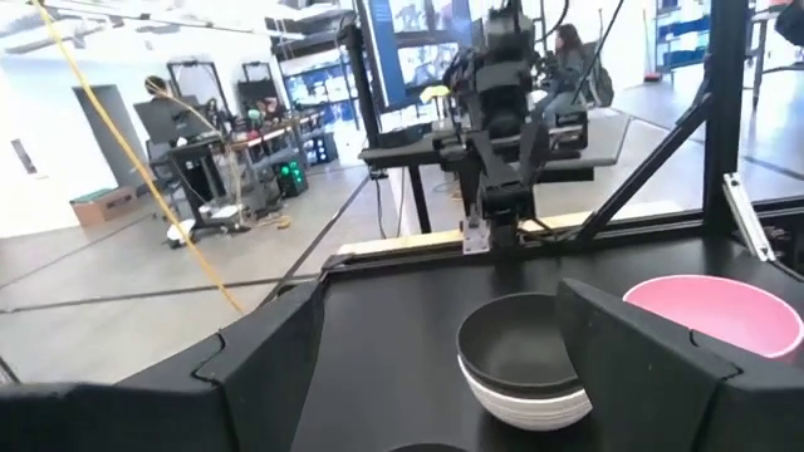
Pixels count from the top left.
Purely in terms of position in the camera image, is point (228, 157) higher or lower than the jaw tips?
higher
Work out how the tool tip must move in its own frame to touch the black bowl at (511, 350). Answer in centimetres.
right by 11.0 cm, then down by 23.2 cm, then forward by 29.2 cm
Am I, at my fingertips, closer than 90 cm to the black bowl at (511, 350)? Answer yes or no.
yes
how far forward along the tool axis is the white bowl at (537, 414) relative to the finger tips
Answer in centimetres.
18.1 cm
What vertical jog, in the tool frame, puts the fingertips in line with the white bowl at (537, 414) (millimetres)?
down by 217 mm
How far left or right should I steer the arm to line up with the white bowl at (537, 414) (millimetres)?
right by 104 mm
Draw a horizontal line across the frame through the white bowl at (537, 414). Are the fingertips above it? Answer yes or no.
yes
